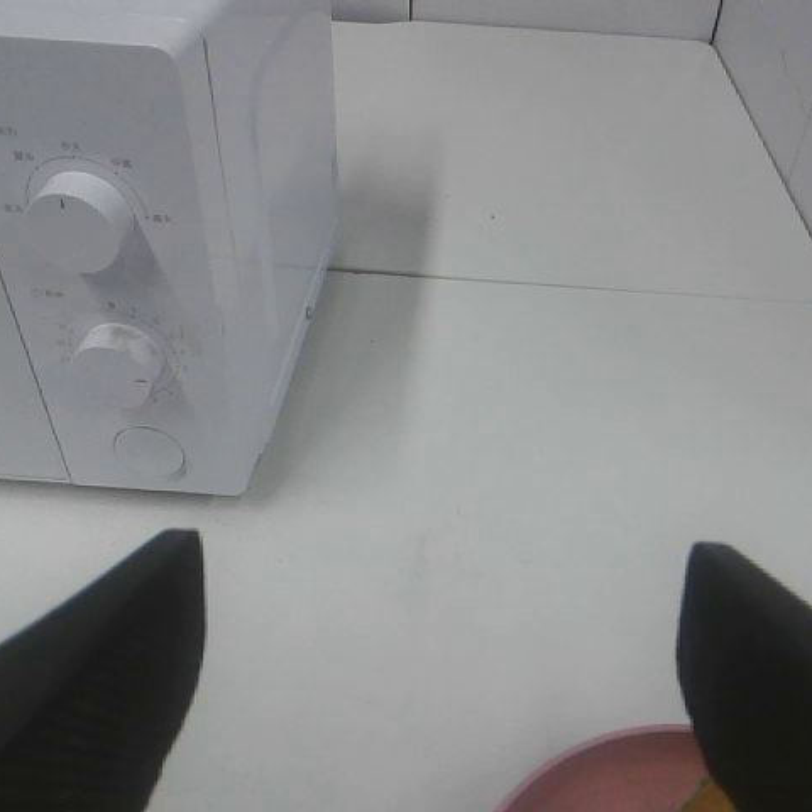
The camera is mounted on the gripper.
- Counting pixel columns from the left edge, does the round pink plate located at (641,768) come before the middle column?
= no
- If this photo were rotated a quarter turn anticlockwise, which part would the round pink plate located at (641,768) end up in, bottom or top?
= top
